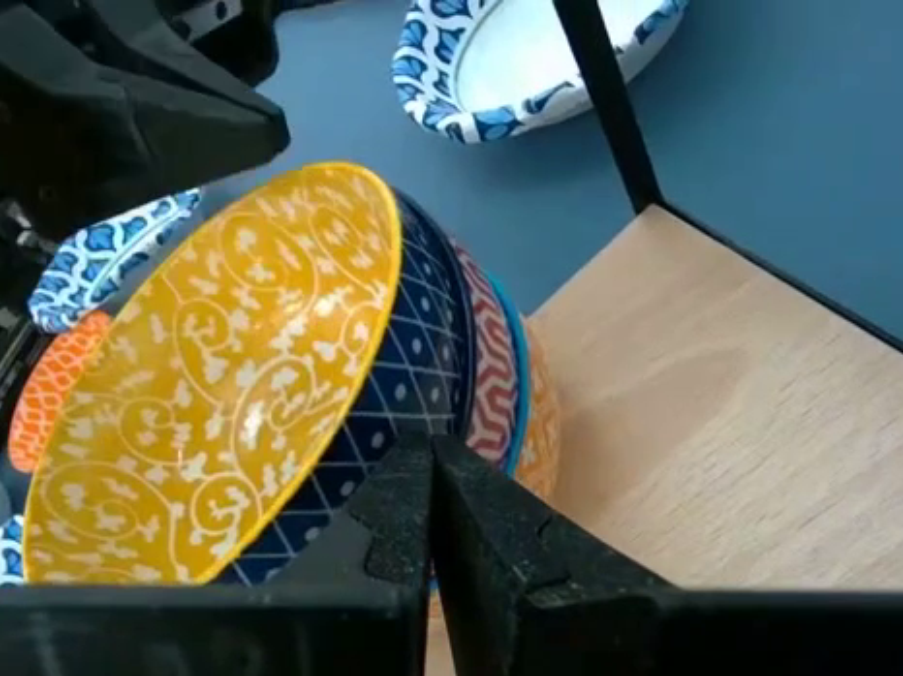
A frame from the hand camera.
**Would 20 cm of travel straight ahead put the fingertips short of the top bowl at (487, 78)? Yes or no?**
yes

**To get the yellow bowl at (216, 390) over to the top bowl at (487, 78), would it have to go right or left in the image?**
right

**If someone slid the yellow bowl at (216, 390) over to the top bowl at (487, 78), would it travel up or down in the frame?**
up

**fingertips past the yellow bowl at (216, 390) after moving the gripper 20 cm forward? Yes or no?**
yes

